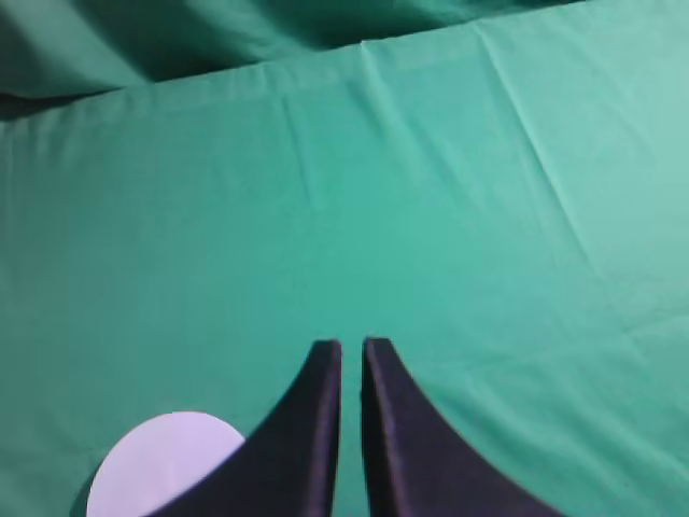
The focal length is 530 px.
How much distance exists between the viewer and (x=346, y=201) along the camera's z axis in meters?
0.49

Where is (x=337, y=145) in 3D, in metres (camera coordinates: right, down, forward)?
(-0.007, -0.093, 0.522)

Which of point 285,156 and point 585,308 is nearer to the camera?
point 585,308

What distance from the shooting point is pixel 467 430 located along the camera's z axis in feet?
1.30

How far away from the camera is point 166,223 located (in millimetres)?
489

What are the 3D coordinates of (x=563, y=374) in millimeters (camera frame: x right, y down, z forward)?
(170, 104, 414)

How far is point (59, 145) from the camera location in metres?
0.53

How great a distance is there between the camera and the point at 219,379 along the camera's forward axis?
42.2cm

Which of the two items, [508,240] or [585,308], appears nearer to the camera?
[585,308]

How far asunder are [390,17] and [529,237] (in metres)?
0.30

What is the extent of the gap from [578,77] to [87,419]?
0.55 meters

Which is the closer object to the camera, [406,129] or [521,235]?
[521,235]

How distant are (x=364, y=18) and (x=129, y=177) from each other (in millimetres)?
305

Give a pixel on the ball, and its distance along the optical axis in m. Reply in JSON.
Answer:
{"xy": [163, 466], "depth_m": 0.384}

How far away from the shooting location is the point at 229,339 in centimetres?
43.6

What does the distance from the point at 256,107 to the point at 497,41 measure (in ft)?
0.88

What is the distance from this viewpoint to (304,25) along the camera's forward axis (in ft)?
1.92

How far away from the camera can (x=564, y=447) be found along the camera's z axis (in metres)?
0.39
